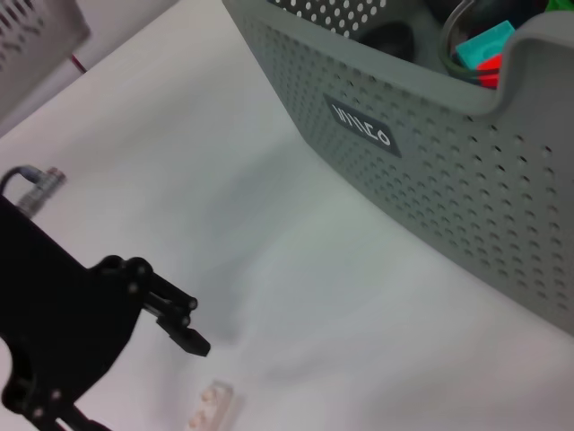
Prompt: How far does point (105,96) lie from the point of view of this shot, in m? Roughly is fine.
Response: 0.65 m

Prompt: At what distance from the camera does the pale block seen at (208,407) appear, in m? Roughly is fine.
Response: 0.32 m

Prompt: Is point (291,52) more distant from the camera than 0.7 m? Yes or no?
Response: No

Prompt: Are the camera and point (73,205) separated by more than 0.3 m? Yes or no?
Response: Yes

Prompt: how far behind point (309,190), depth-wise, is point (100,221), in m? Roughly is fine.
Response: 0.09 m

